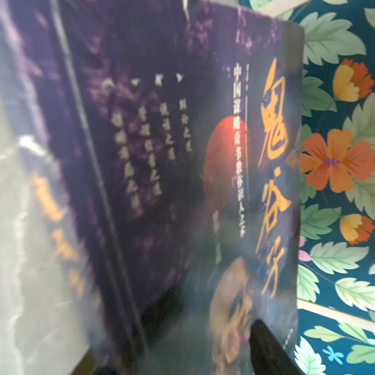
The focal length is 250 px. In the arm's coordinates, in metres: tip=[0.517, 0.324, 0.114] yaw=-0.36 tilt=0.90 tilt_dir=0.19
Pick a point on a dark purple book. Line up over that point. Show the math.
Dark purple book: at (196, 166)
Spot straight below the gripper: (71, 272)
Error right in the picture ≈ 0.001 m
Error up in the picture ≈ 0.057 m
Picture right, in the arm's axes = (cos(yaw), sin(yaw)) = (cos(-0.36), sin(-0.36)) = (0.936, -0.352)
Picture up, in the arm's axes = (-sin(yaw), cos(yaw)) = (0.352, 0.936)
Move = error right × picture right + error up × picture up = 0.001 × (0.936, -0.352) + 0.057 × (0.352, 0.936) = (0.021, 0.053) m
New position = tip + move = (0.517, 0.324) + (0.021, 0.053) = (0.538, 0.377) m
Length of the move = √(0.021² + 0.053²) = 0.057 m
Lined up before the move (within 0.02 m)? 0.057 ≥ 0.02, so no
